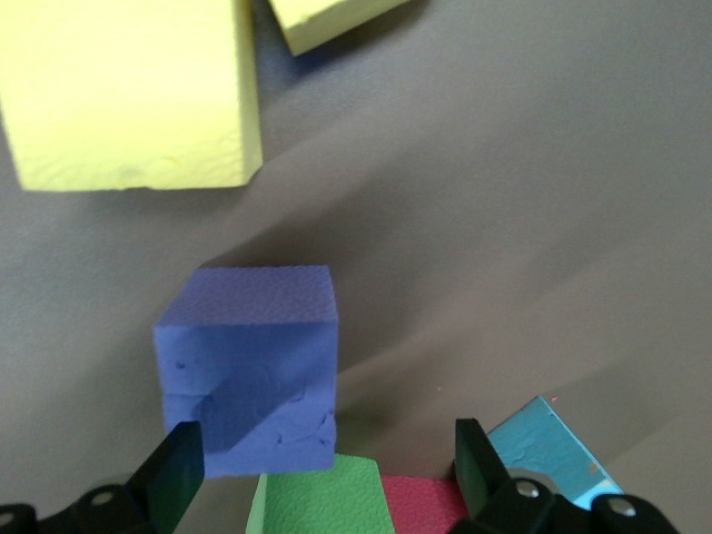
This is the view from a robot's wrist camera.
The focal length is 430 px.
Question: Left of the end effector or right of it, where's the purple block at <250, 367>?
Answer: Left.

